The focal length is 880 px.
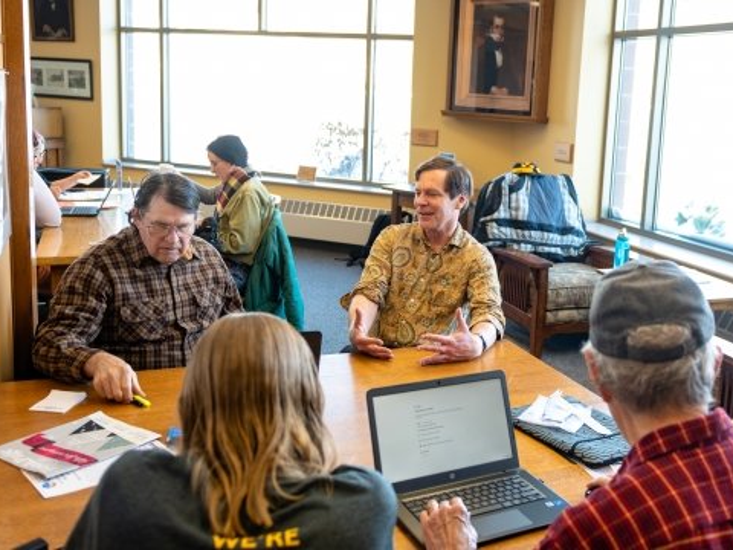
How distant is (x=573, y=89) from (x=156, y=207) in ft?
13.4

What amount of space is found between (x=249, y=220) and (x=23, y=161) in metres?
1.51

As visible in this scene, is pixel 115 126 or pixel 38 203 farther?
pixel 115 126

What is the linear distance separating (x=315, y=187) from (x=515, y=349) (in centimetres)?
532

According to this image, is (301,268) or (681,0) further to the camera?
(301,268)

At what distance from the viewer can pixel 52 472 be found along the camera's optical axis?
165 cm

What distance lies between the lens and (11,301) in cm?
248

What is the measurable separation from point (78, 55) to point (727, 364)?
7036 millimetres

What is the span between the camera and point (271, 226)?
12.5 ft

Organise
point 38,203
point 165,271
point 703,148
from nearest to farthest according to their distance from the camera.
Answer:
point 165,271
point 38,203
point 703,148

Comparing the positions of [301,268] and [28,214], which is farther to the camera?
[301,268]

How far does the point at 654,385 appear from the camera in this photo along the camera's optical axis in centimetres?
116

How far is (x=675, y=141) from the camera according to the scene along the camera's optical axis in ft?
17.4

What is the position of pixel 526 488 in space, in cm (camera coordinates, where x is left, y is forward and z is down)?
(-30, 164, 40)

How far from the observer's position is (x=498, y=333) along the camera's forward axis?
8.64ft

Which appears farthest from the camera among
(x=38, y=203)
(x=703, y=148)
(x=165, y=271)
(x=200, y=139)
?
(x=200, y=139)

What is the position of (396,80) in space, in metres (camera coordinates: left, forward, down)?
(-0.25, 7.45, -1.64)

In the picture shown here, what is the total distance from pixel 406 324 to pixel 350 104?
5.15m

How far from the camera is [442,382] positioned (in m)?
1.70

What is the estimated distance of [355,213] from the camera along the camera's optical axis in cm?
755

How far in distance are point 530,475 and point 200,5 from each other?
716 cm

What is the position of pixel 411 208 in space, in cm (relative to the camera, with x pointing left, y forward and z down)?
(-34, 664, -50)

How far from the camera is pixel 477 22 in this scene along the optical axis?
623cm
